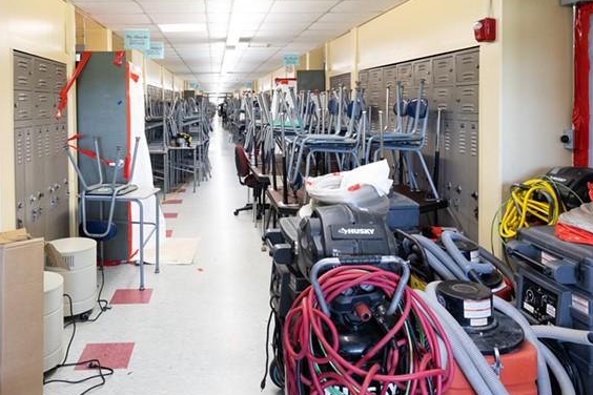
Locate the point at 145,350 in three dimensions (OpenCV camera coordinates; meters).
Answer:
(-0.85, 0.86, 3.11)

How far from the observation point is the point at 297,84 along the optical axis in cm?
1010

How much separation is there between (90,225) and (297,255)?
2961 mm

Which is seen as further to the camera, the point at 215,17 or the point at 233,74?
the point at 233,74

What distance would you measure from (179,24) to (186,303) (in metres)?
4.71

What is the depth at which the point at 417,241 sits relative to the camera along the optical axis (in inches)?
94.9

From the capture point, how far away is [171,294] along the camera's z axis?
13.3 feet

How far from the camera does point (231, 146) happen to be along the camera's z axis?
18.6 metres

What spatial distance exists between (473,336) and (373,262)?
41 centimetres

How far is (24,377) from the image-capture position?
7.57 ft

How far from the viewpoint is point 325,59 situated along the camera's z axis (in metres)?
10.00

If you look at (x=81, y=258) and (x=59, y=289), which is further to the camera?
(x=81, y=258)

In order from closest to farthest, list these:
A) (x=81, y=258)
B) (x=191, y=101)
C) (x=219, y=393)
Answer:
1. (x=219, y=393)
2. (x=81, y=258)
3. (x=191, y=101)

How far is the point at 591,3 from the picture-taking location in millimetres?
3730

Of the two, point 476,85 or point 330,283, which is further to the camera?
point 476,85

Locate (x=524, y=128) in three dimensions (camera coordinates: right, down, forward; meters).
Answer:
(1.65, -0.50, 3.99)

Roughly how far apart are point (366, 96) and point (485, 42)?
3216 millimetres

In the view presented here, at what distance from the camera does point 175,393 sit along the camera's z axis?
104 inches

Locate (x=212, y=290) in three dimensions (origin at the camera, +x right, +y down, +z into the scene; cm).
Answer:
(-63, 70, 416)

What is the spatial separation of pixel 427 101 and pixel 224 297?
8.83 feet

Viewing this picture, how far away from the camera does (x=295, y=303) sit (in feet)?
5.95

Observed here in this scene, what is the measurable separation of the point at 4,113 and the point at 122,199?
953mm

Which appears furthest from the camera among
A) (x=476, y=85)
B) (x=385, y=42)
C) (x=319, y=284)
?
(x=385, y=42)
